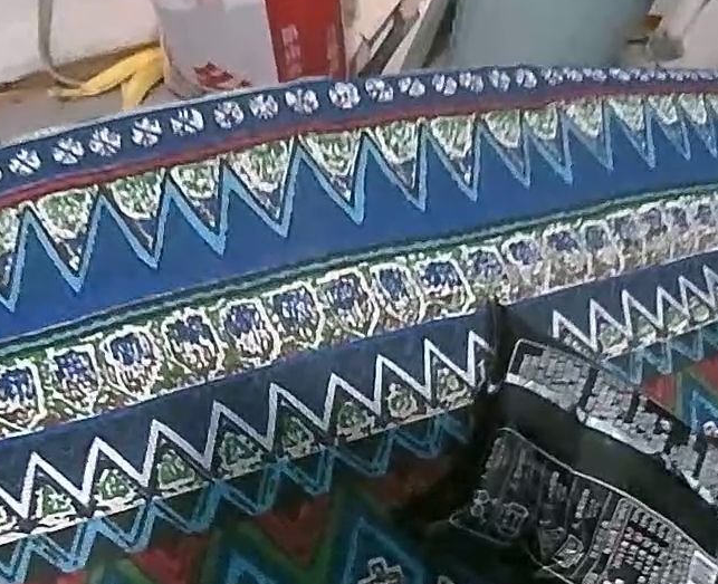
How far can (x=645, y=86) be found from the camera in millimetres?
303

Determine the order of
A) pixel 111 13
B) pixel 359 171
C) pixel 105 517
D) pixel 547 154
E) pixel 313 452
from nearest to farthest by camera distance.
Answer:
pixel 105 517 < pixel 313 452 < pixel 359 171 < pixel 547 154 < pixel 111 13

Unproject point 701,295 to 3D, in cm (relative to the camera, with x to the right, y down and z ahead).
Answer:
(14.5, -0.7, 26.7)

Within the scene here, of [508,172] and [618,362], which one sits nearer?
[618,362]

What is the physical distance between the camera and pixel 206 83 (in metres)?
0.657

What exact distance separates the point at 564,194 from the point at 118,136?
168 mm

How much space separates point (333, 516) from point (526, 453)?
0.189 feet

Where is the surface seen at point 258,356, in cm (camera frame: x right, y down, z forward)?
(-3.0, 2.0, 20.7)

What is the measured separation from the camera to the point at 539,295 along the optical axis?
0.799ft

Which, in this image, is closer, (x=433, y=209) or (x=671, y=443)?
(x=671, y=443)

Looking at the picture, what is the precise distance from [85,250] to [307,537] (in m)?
0.113

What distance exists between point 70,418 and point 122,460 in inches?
0.78

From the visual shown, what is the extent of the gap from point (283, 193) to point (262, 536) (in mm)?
115

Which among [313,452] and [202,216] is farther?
[202,216]

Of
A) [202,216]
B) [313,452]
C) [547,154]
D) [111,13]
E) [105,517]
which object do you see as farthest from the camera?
[111,13]

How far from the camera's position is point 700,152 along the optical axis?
0.299 m

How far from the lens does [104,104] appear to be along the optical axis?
77.7 cm

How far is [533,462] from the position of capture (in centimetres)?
17.9

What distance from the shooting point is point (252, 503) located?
18.3 cm

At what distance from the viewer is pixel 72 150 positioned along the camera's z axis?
0.216 m

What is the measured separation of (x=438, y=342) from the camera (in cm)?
22.4

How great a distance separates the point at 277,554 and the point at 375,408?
55mm

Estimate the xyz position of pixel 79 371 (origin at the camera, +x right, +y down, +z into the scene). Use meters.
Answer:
(-0.082, 0.021, 0.190)
